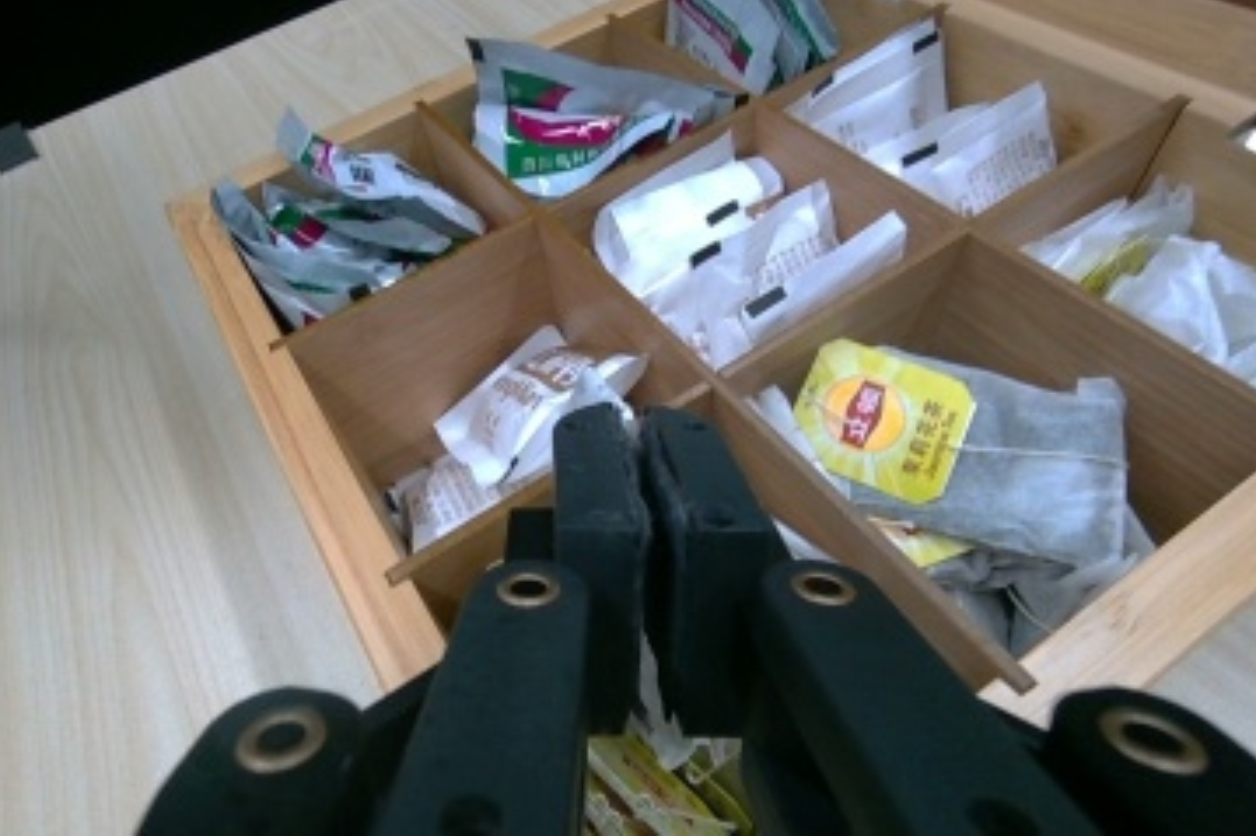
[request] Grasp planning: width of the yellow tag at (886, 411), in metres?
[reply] 0.032
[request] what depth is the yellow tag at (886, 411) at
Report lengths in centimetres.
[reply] 15.2
